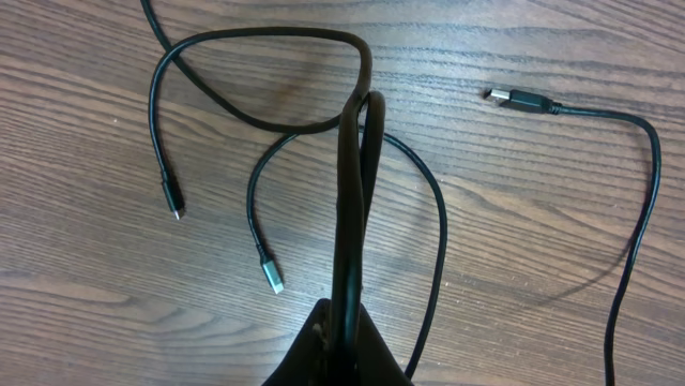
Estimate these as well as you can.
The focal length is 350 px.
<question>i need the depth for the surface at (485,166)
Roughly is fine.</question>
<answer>0.25 metres.</answer>
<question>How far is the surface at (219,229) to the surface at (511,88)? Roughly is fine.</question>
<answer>0.23 metres.</answer>
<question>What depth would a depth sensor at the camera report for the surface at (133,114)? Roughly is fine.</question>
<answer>0.24 metres.</answer>
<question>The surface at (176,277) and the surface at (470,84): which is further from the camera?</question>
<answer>The surface at (176,277).</answer>
